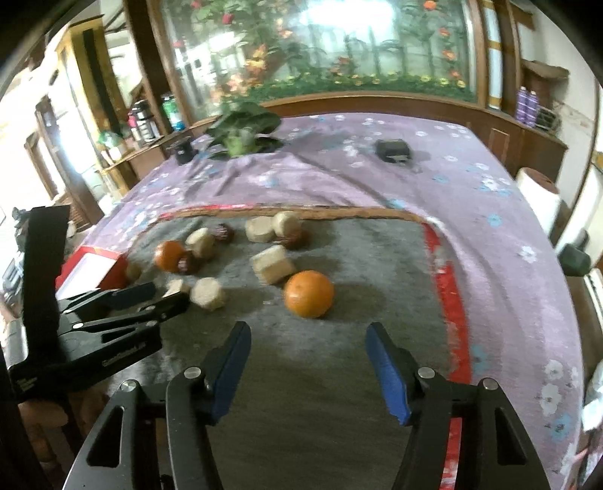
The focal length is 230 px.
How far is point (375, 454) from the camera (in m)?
0.096
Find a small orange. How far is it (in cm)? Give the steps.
Pixel: (309, 294)
Edge pixels: (283, 294), (334, 294)
Size in pixels = 334 - 283 = 51 px
Real size ~ 3.5 cm
Depth = focal length * real size / size in pixels = 230 * 3.5 / 51 = 15.8 cm
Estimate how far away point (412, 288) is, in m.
0.160
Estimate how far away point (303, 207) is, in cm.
24.6
